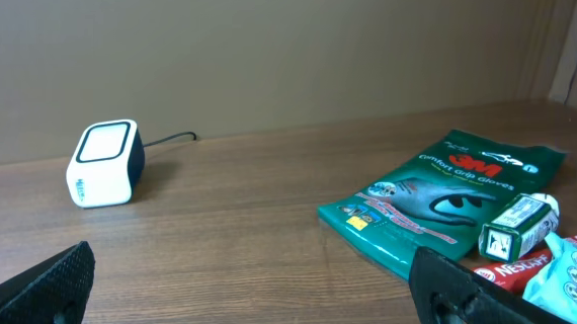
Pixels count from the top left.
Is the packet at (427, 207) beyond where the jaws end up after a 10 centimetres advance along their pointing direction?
yes

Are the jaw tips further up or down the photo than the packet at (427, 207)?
down

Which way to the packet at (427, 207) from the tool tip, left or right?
right

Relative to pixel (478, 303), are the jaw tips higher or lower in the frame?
higher

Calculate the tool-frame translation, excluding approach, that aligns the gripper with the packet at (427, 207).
right 19.2 centimetres and down 14.5 centimetres

